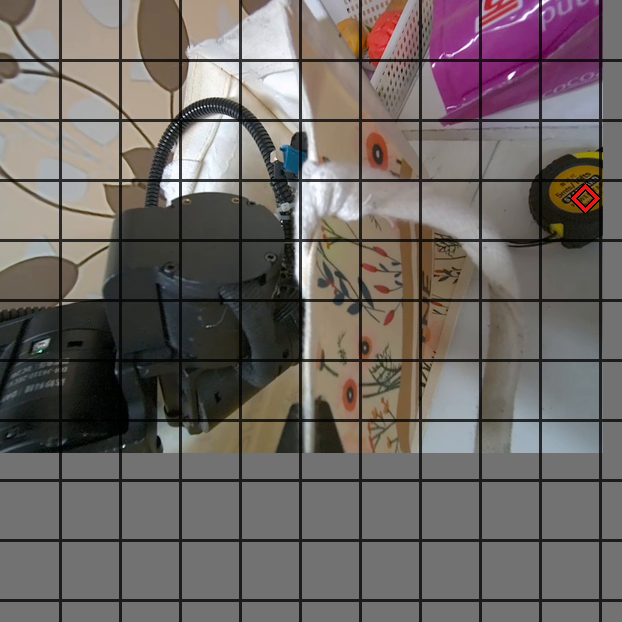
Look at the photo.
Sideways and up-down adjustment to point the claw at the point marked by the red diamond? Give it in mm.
I'd say 233 mm right and 16 mm up.
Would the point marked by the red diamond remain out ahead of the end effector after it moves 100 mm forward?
Yes
